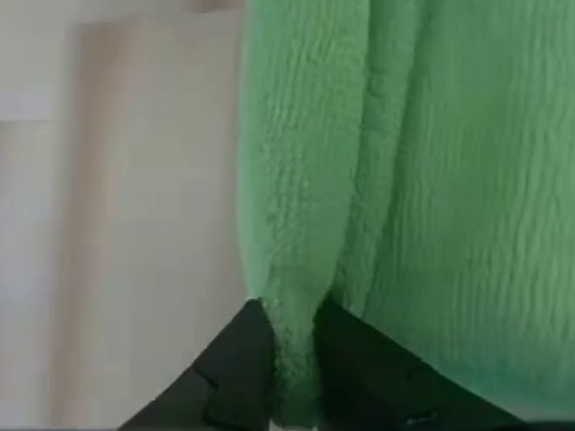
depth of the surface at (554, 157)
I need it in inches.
4.0 in.
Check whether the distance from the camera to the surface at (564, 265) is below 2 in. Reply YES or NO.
NO.
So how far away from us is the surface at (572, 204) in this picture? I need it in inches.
4.0 in.
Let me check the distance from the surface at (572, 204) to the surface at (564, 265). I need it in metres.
0.011 m.
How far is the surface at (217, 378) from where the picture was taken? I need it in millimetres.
69 mm.
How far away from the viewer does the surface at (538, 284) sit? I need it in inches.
3.9 in.
